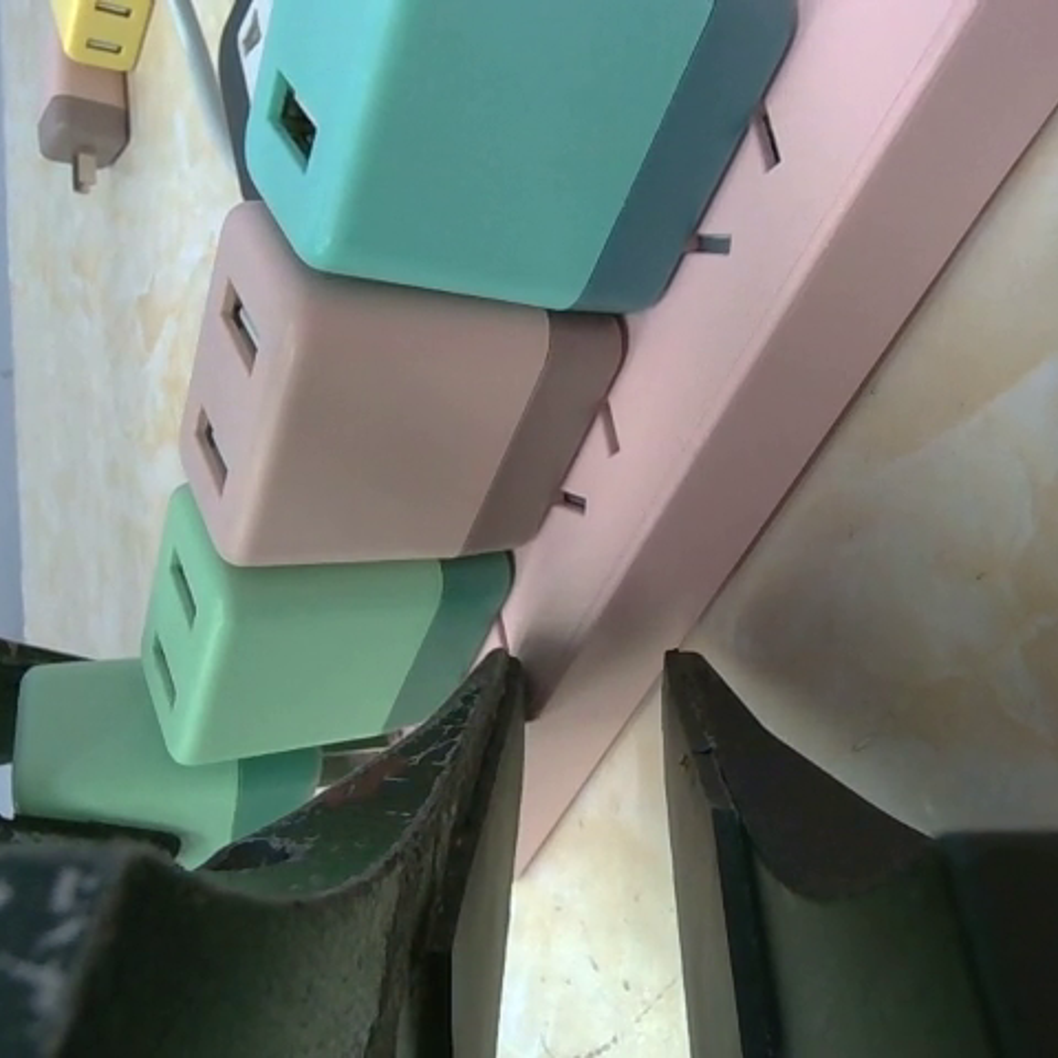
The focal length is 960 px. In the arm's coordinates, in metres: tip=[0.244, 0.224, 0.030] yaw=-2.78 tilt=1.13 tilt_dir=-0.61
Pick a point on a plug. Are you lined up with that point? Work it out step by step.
Plug: at (389, 402)
Going straight down, the gripper lands at: (601, 666)
Offset right in the image: about 0.013 m (as if seen from straight overhead; perspective puts the point's pixel left of the landing spot)
Offset up in the image: about 0.036 m
Image right, in the arm's axes = (cos(yaw), sin(yaw)) = (cos(-2.78), sin(-2.78)) = (-0.935, -0.354)
Image up, in the arm's axes = (-sin(yaw), cos(yaw)) = (0.354, -0.935)
Move = offset right * image right + offset up * image up = 0.013 * (-0.935, -0.354) + 0.036 * (0.354, -0.935) = (0.001, -0.038) m
Target = tip + move = (0.244, 0.224) + (0.001, -0.038) = (0.245, 0.186) m
Distance to move = sqrt(0.001^2 + (-0.038)^2) = 0.038 m
Lined up (within 0.02 m)? 0.038 >= 0.02, so no
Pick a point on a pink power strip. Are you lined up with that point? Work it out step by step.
Pink power strip: at (920, 87)
Going straight down, the gripper lands at: (601, 666)
Offset right in the image: about 0.062 m
Offset up in the image: about 0.067 m
Image right, in the arm's axes = (cos(yaw), sin(yaw)) = (cos(-2.78), sin(-2.78)) = (-0.935, -0.354)
Image up, in the arm's axes = (-sin(yaw), cos(yaw)) = (0.354, -0.935)
Move = offset right * image right + offset up * image up = 0.062 * (-0.935, -0.354) + 0.067 * (0.354, -0.935) = (-0.034, -0.085) m
Target = tip + move = (0.244, 0.224) + (-0.034, -0.085) = (0.210, 0.139) m
Distance to move = sqrt((-0.034)^2 + (-0.085)^2) = 0.092 m
Lined up (within 0.02 m)? 0.092 >= 0.02, so no
